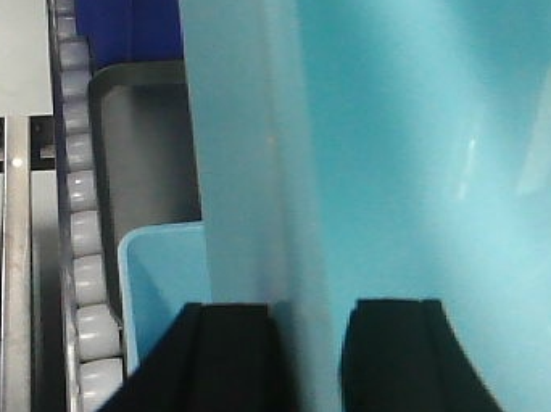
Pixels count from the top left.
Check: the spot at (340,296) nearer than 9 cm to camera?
Nope.
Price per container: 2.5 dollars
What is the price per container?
2.5 dollars
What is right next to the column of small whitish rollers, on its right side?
Plastic containers, one grey and one light blue, are next to the rollers.
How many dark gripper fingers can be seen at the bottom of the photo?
Two dark gripper fingers can be seen.
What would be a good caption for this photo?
A close view from a gripper over the edge of a light blue plastic container, with other containers beside a strip of rollers.
